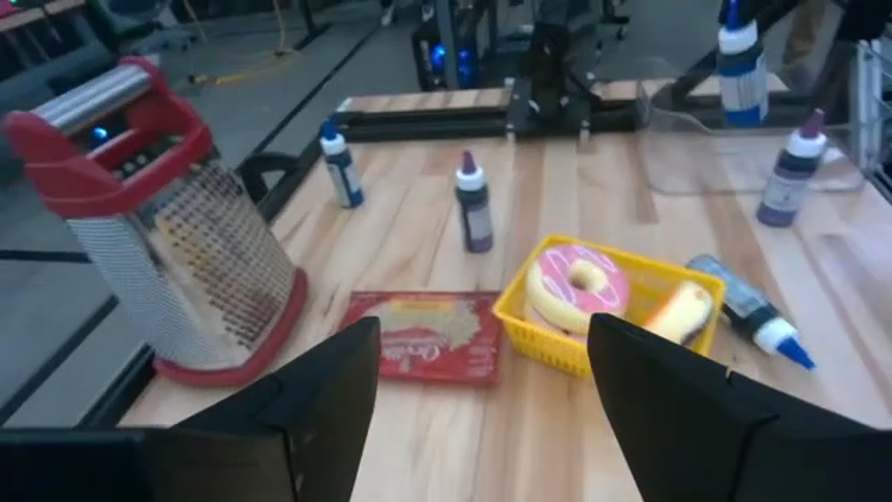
Q1. From the camera's view, the space between the red packet located at (x=441, y=328) and the pink frosted donut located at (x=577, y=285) lies on which side of the pink frosted donut, left or right?
A1. Left.

Q2. If the robot shifts sideways to the camera's right, does it go away from or toward the yellow basket located at (x=655, y=276)?
A2. Toward.

Q3. If the arm adds an item to the right end of the row formed by the pink frosted donut and the red packet located at (x=441, y=328), which one does it go next to, the pink frosted donut or the red packet located at (x=441, y=328)?
A3. The pink frosted donut.

Q4. Left or right: which direction should I push the red-handled grater to widen its gap from the photo's centre line?
A4. Left.

